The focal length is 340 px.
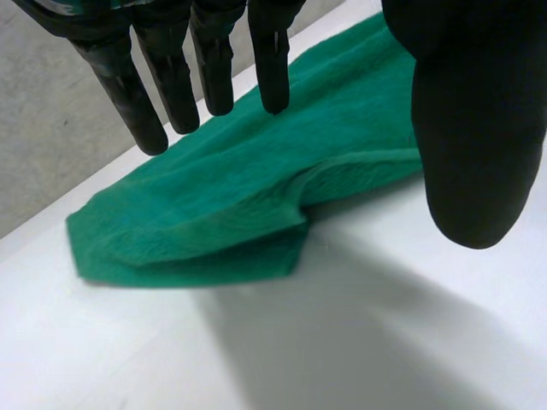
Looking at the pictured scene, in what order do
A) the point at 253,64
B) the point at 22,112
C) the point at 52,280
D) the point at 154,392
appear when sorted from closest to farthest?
the point at 154,392 → the point at 52,280 → the point at 22,112 → the point at 253,64

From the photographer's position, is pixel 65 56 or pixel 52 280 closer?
pixel 52 280

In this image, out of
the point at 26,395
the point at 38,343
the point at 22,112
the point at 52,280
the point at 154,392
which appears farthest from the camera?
the point at 22,112

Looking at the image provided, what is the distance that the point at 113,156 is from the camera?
0.654 m

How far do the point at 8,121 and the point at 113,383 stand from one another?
572 mm

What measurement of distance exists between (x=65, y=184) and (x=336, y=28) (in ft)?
1.903

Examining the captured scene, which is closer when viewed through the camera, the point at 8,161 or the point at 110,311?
the point at 110,311

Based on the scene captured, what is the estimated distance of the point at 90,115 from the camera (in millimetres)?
616

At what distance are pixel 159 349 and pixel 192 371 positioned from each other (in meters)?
0.033

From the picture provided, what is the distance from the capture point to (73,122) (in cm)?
60.6

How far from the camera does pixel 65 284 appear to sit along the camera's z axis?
303 millimetres

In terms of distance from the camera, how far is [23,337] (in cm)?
26.7

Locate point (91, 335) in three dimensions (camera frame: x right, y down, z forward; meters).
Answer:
(-0.126, 0.088, 0.229)

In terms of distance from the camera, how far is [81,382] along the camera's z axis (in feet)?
0.648

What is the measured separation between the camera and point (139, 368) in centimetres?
18.4

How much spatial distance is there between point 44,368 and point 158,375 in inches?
4.28

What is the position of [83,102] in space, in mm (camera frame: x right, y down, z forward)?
(-347, -192, 604)

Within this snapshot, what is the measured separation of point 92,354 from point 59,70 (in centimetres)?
55.3

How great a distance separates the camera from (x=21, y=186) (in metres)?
0.595

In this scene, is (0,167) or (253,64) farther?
(253,64)

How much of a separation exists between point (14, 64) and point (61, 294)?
1.523 feet

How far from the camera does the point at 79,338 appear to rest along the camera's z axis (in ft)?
0.763

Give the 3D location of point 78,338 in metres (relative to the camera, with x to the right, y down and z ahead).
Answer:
(-0.137, 0.092, 0.233)
